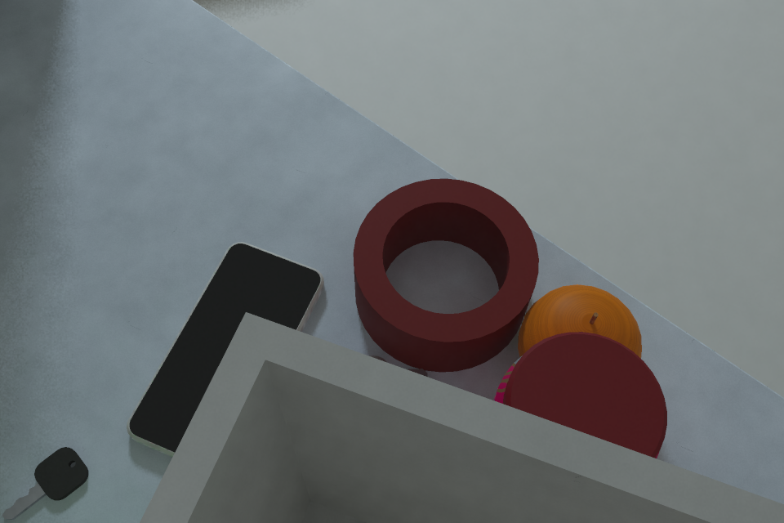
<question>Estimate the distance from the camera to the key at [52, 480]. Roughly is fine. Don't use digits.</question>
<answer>Forty-seven centimetres.</answer>
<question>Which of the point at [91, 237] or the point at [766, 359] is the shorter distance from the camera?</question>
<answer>The point at [91, 237].</answer>
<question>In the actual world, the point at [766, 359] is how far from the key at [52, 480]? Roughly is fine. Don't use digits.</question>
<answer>One hundred twenty-two centimetres.</answer>
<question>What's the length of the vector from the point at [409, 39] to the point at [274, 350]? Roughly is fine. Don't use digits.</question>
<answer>One hundred fifty centimetres.</answer>
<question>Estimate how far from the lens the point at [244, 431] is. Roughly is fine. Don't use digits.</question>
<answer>Twenty-nine centimetres.</answer>
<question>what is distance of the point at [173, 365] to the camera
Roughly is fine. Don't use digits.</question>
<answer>Fifty centimetres.</answer>
